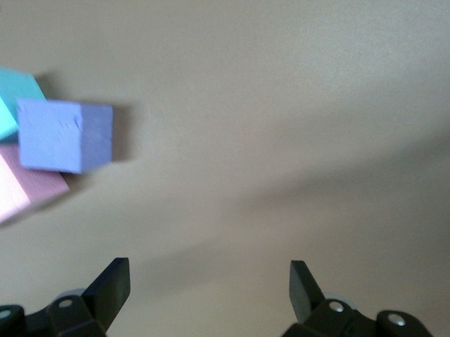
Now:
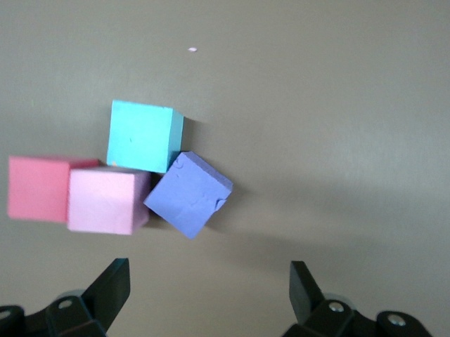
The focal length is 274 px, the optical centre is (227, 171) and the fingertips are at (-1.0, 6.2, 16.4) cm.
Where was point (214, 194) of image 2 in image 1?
[69, 117]
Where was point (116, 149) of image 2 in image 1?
out of view
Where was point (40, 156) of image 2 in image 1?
out of view
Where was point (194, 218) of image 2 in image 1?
[69, 152]
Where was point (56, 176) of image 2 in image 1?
out of view
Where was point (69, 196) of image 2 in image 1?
out of view
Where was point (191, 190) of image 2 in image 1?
[50, 127]
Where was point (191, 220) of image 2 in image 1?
[67, 155]
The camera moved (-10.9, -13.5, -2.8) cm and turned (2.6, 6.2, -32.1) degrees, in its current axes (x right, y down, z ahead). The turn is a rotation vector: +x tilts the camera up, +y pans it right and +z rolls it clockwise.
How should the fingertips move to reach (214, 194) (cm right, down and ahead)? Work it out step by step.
Same point in image 1: (69, 117)
Lens distortion: small
Without the rotation = (69, 117) rotated by (-2.6, -6.2, 32.1) degrees = (85, 39)
Disparity in y = 39 - 194 = -155 px
Pixels from centre = 39 - 171 = -132 px
Depth = (focal length · move down - pixels from centre · move ahead) / disparity = (274 · (-13.5) - (-132) · (-2.8)) / (-155) = (-3699 - 369.6) / (-155) = -4068.6 / (-155) = 26.2 cm
Right of the camera = (x - centre x) · depth / focal length = (214 - 227) · 26.2 / 274 = -1.2 cm
Down from the camera = (y - centre y) · depth / focal length = (194 - 171) · 26.2 / 274 = 2.2 cm
Offset = (right, down, depth) - fingertips = (-1.2, 2.2, 26.2) - (-1.0, 6.2, 16.4) = (-0.2, -4.0, 9.8) cm
Between the fingers? no
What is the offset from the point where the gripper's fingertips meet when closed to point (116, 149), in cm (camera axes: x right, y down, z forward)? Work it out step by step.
Same point in image 1: out of view, so can't triangulate
Estimated depth ≈ 25.9 cm
Right of the camera = (x - centre x) · depth / focal length = (116 - 227) · 25.9 / 274 = -10.5 cm
Down from the camera = (y - centre y) · depth / focal length = (149 - 171) · 25.9 / 274 = -2.1 cm
Offset = (right, down, depth) - fingertips = (-10.5, -2.1, 25.9) - (-1.0, 6.2, 16.4) = (-9.5, -8.3, 9.5) cm
Between the fingers? no
